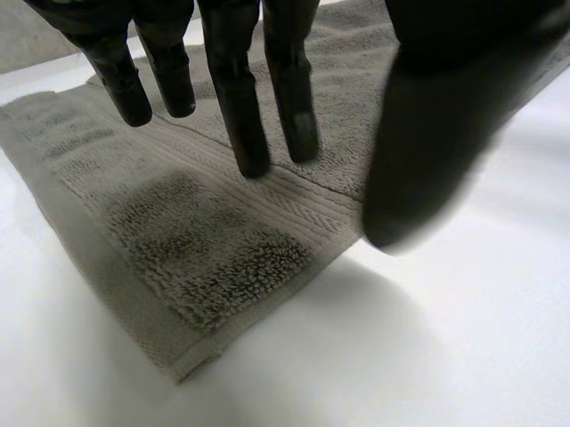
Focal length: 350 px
range to the spot at (87,339): 4.8 in
the towel at pixel (204,241) z distance from camera: 5.9 in
range to the spot at (307,113): 5.0 in
the spot at (19,358) range from camera: 4.8 in
camera depth of the spot at (210,52): 4.2 in
the spot at (160,55) ↔ the spot at (19,358) distance: 4.6 in
measured depth of the spot at (253,339): 4.5 in
closer one (the spot at (542,177), the spot at (160,55)): The spot at (160,55)
